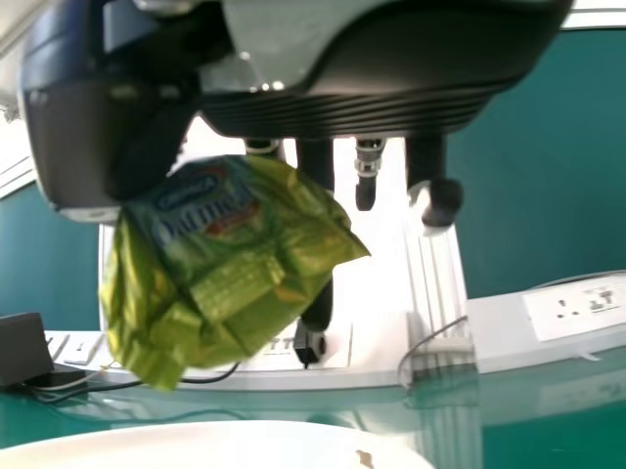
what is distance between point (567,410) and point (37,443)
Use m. 0.414 meters.
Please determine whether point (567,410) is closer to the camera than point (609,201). Yes.
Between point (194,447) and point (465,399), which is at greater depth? Point (465,399).
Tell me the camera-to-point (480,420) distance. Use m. 0.275 meters.
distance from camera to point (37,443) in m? 0.193 meters.
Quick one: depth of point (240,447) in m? 0.258 meters.
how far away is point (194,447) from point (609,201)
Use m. 0.651 meters.
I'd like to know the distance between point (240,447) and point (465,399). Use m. 0.228 meters.
